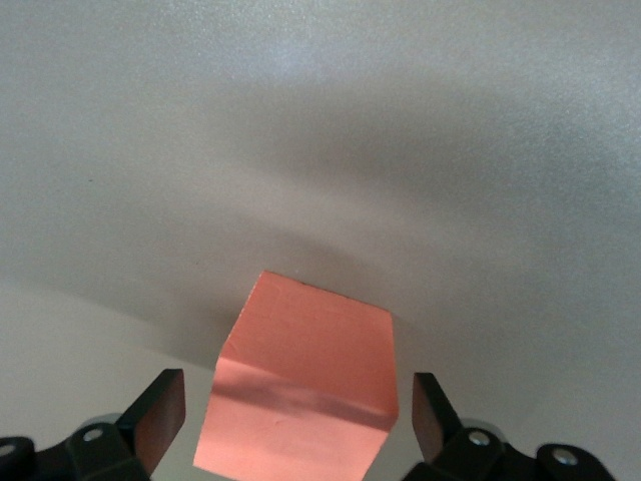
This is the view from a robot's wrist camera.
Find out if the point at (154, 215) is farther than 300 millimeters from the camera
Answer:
no
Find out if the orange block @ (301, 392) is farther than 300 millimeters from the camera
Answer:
no
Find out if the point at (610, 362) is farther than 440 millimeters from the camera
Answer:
no
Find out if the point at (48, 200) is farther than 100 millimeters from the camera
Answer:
yes
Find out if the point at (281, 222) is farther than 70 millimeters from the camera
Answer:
yes
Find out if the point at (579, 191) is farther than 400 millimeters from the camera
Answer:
no
